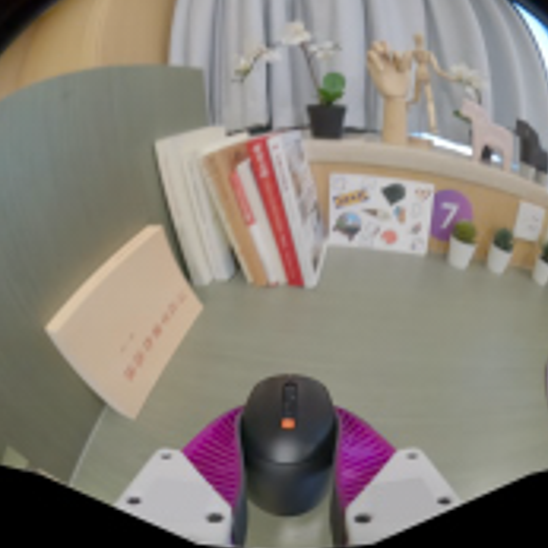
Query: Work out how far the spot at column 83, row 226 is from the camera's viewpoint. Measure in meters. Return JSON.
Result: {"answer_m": 0.26}
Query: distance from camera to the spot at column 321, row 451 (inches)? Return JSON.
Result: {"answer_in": 4}
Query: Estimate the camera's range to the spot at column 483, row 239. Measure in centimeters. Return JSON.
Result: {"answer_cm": 48}
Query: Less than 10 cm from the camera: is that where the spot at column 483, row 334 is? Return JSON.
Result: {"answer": false}
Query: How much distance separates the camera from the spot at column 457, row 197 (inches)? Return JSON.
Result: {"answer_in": 18}
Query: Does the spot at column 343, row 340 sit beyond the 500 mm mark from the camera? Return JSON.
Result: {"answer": false}
